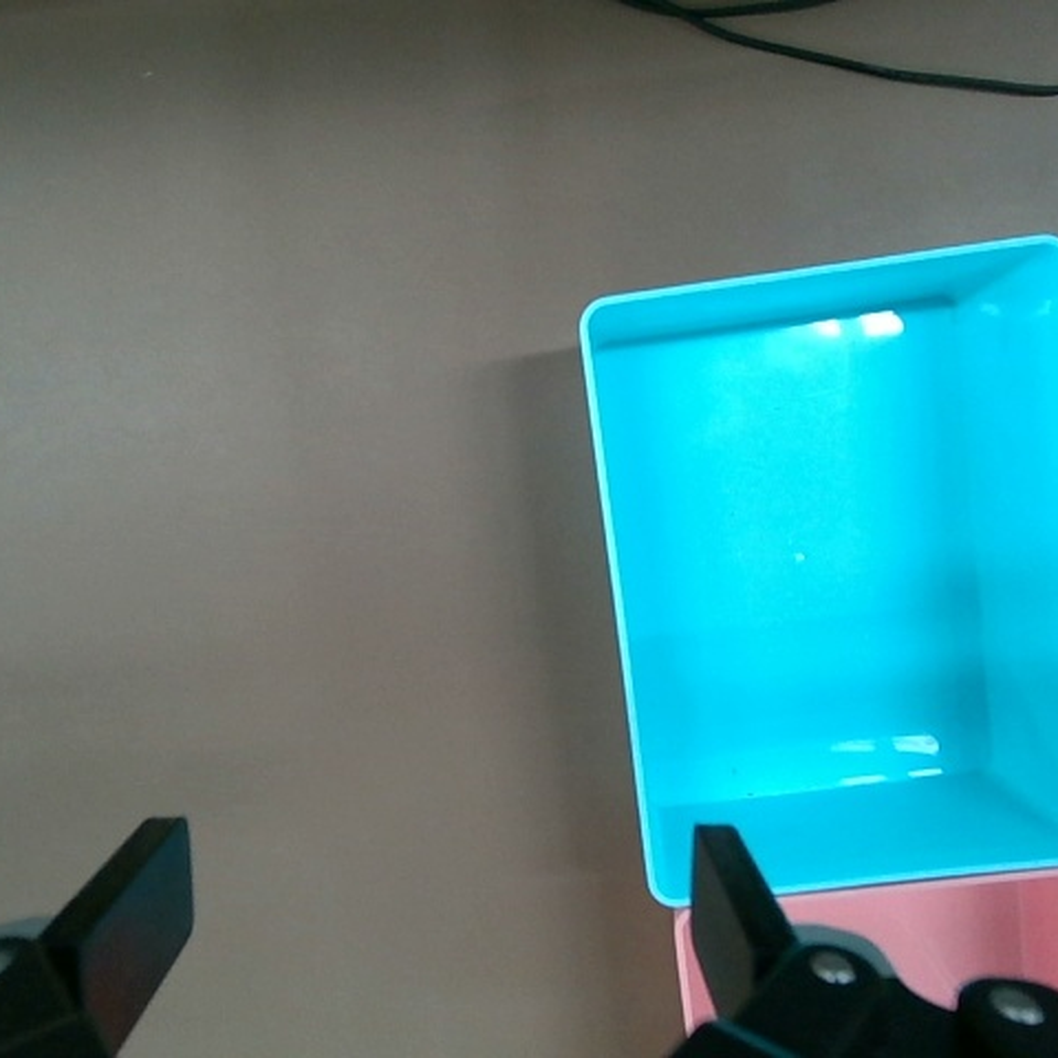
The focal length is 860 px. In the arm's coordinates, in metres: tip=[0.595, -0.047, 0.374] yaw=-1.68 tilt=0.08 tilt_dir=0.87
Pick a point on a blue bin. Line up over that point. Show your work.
Blue bin: pixel (840, 446)
Spot straight below the gripper: (521, 583)
Error right in the picture ≈ 0.195 m
Error up in the picture ≈ 0.083 m
Picture right, in the arm's axes = (cos(yaw), sin(yaw)) = (cos(-1.68), sin(-1.68)) = (-0.109, -0.994)
Picture up, in the arm's axes = (-sin(yaw), cos(yaw)) = (0.994, -0.109)
Move = error right × picture right + error up × picture up = 0.195 × (-0.109, -0.994) + 0.083 × (0.994, -0.109) = (0.061, -0.203) m
Target = tip + move = (0.595, -0.047) + (0.061, -0.203) = (0.656, -0.250) m
Distance to move = √(0.061² + (-0.203)²) = 0.212 m
Lined up before the move (within 0.02 m)? 0.212 ≥ 0.02, so no
